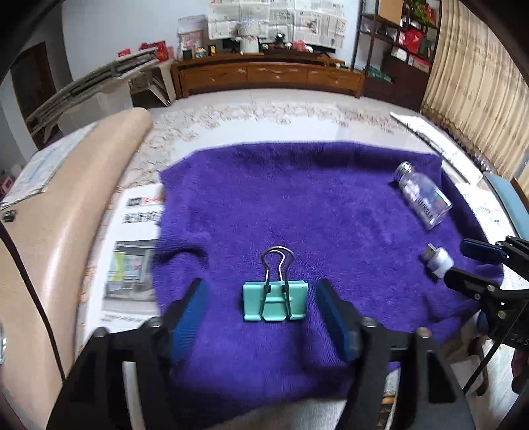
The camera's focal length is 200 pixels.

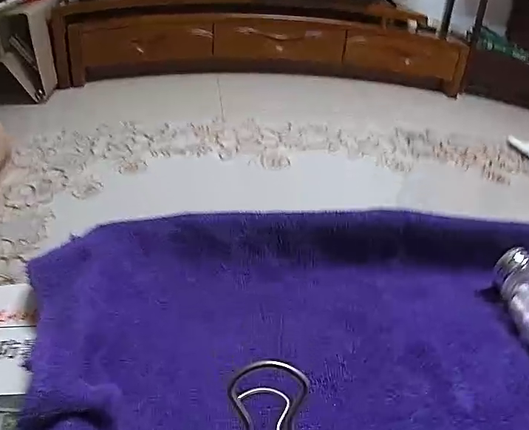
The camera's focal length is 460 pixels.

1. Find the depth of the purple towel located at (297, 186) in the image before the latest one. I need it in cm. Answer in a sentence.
The purple towel located at (297, 186) in the image before the latest one sits about 20.2 cm away.
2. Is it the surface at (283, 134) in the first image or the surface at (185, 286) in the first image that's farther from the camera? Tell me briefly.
The surface at (283, 134) in the first image, I'd say.
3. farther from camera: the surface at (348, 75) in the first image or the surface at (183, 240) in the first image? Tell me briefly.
The surface at (348, 75) in the first image, by depth.
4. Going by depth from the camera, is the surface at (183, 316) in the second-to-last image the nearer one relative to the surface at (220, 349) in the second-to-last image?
Yep
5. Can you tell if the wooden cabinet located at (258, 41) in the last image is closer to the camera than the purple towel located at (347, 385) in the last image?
Nope
